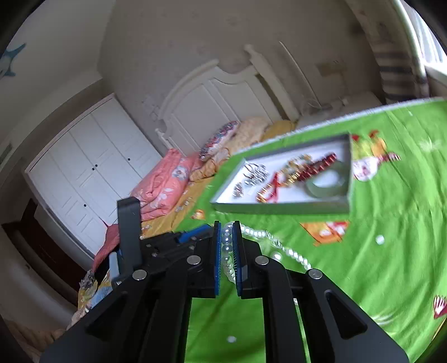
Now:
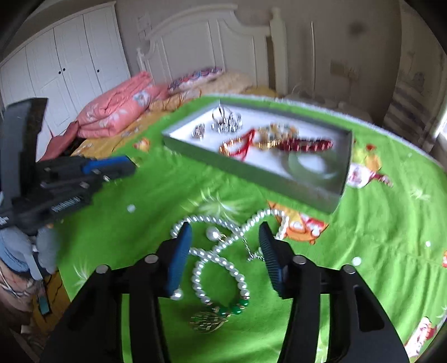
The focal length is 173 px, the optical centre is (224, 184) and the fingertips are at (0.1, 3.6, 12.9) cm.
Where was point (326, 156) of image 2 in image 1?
[335, 167]
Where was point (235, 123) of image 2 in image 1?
[262, 173]
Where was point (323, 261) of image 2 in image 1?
[351, 250]
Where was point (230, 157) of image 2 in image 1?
[266, 203]
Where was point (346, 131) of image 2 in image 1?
[345, 135]
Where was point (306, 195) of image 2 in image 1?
[327, 207]
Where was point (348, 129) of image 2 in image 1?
[345, 132]
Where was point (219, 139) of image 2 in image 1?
[255, 191]
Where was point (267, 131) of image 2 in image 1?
[288, 168]
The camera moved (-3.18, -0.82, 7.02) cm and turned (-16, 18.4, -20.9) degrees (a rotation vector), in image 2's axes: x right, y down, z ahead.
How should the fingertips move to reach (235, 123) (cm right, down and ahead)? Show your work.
Same point in image 1: (262, 173)
Lens distortion: small
Without the rotation = (262, 173) rotated by (16, -18.4, 20.9) degrees = (218, 129)
Shift in x = 218 − 235 = -17 px
Pixels from centre = 218 − 224 = -6 px
Depth = (focal length × move right − pixels from centre × move ahead) ÷ shift = (173 × (-3.18) − (-6) × 7.02) ÷ (-17) = (-550.14 − (-42.12)) ÷ (-17) = -508.02 ÷ (-17) = 29.9 cm
Right of the camera ≈ 2.0 cm
Down from the camera ≈ -11.0 cm
Offset = (right, down, depth) − fingertips = (2.0, -11.0, 29.9) − (0.1, 3.6, 12.9) = (1.9, -14.6, 17.0) cm
Between the fingers? no
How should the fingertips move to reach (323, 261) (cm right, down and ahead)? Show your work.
Same point in image 1: (351, 250)
Lens distortion: too large to triangulate
Depth by eye ≈ 13.2 cm
Right of the camera ≈ 9.4 cm
Down from the camera ≈ 7.3 cm
Offset = (right, down, depth) − fingertips = (9.4, 7.3, 13.2) − (0.1, 3.6, 12.9) = (9.3, 3.7, 0.3) cm
Between the fingers? no
